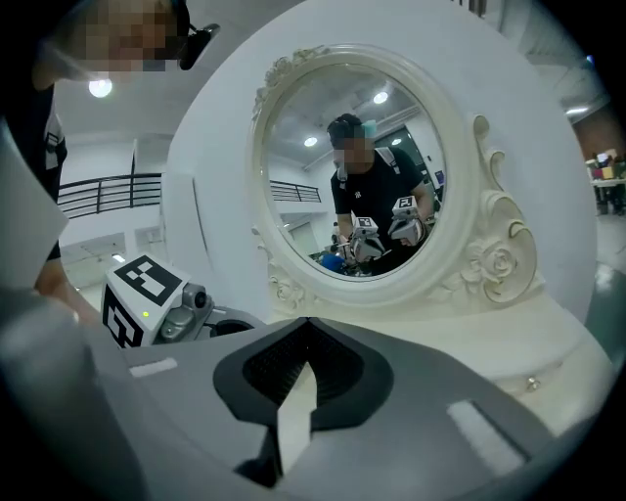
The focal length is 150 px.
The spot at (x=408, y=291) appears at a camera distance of 22.8cm.
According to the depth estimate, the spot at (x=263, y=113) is 35.0cm from the camera.
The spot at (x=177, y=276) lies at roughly 12.4cm from the camera.
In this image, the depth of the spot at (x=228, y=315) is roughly 15.1cm.
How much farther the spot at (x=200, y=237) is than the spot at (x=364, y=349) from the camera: 86.1cm.
